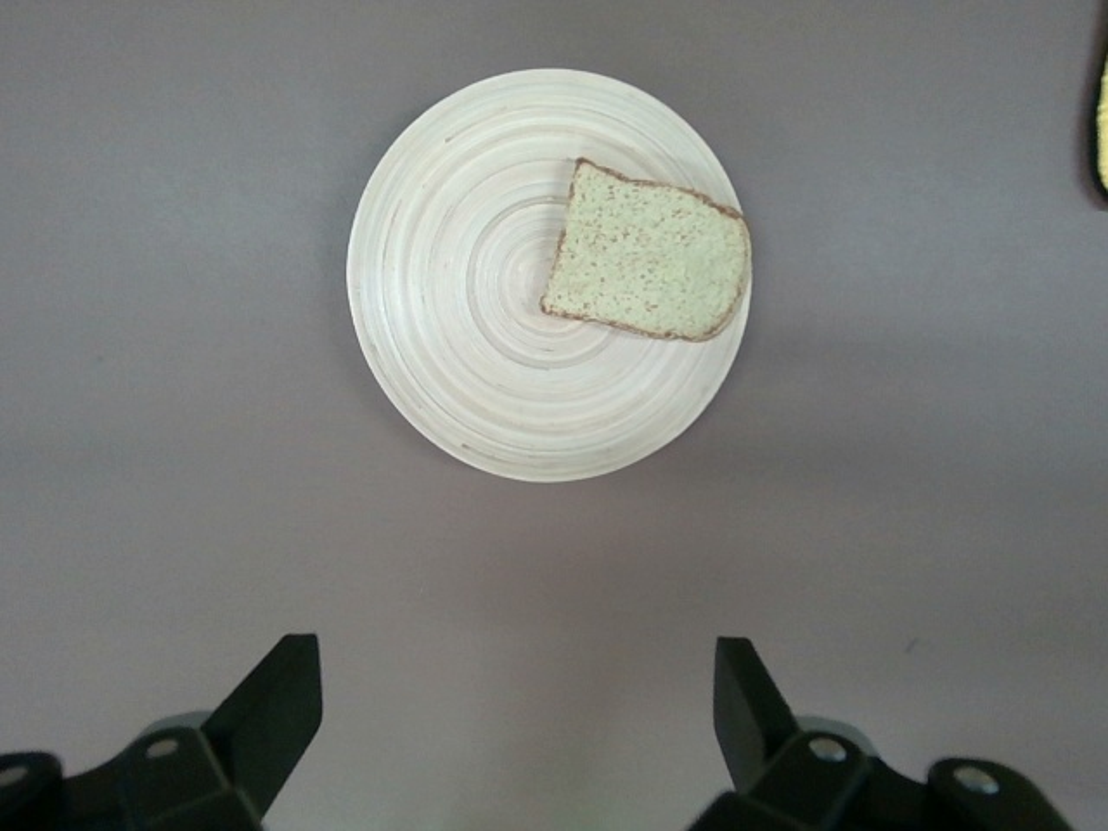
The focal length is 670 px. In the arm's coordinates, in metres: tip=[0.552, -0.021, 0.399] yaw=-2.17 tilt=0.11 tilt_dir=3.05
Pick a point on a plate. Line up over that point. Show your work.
Plate: at (532, 397)
Going straight down, the gripper lands at: (521, 414)
Offset right in the image ≈ 0.009 m
Offset up in the image ≈ 0.013 m
Image right, in the arm's axes = (cos(yaw), sin(yaw)) = (cos(-2.17), sin(-2.17)) = (-0.564, -0.826)
Image up, in the arm's axes = (-sin(yaw), cos(yaw)) = (0.826, -0.564)
Move = offset right × image right + offset up × image up = 0.009 × (-0.564, -0.826) + 0.013 × (0.826, -0.564) = (0.006, -0.015) m
New position = tip + move = (0.552, -0.021) + (0.006, -0.015) = (0.558, -0.036) m
Length of the move = √(0.006² + (-0.015)²) = 0.016 m
Lined up before the move (within 0.02 m)? 0.016 < 0.02, so yes
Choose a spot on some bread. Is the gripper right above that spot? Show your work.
Bread: at (651, 260)
Going straight down, the gripper lands at: (521, 414)
Offset right in the image ≈ 0.100 m
Offset up in the image ≈ 0.118 m
Image right, in the arm's axes = (cos(yaw), sin(yaw)) = (cos(-2.17), sin(-2.17)) = (-0.564, -0.826)
Image up, in the arm's axes = (-sin(yaw), cos(yaw)) = (0.826, -0.564)
Move = offset right × image right + offset up × image up = 0.100 × (-0.564, -0.826) + 0.118 × (0.826, -0.564) = (0.041, -0.149) m
New position = tip + move = (0.552, -0.021) + (0.041, -0.149) = (0.593, -0.170) m
Length of the move = √(0.041² + (-0.149)²) = 0.155 m
Lined up (within 0.02 m)? 0.155 ≥ 0.02, so no
